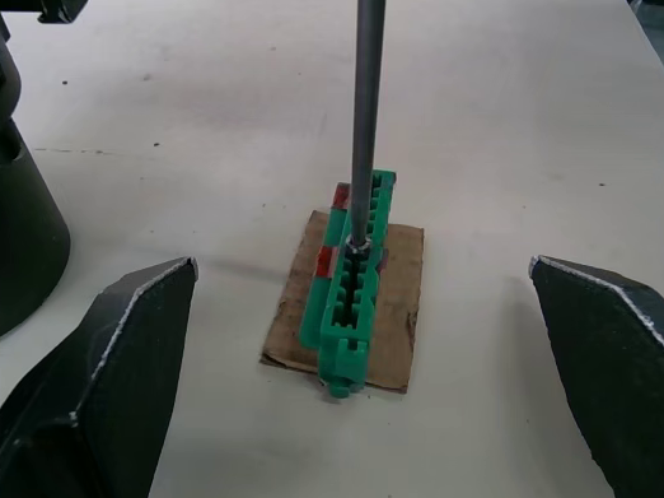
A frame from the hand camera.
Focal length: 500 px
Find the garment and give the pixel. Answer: I can't find the garment in this picture.
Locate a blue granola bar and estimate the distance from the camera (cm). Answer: I can't find the blue granola bar in this picture.
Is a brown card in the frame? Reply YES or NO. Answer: YES
